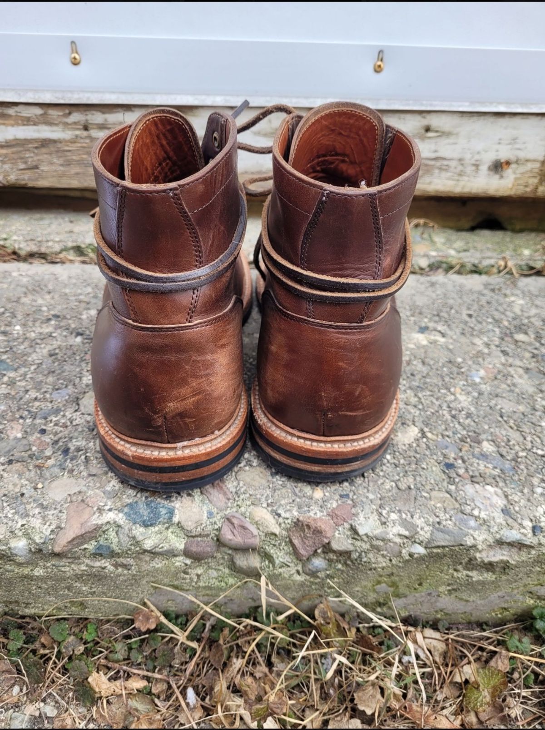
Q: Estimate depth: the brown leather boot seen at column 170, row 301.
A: 0.32 m
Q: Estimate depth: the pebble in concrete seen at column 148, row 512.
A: 0.37 m
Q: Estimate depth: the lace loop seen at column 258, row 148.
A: 0.40 m
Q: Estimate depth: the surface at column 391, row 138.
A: 0.36 m
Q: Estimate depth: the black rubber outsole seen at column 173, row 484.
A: 0.36 m
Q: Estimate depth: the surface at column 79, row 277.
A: 0.54 m
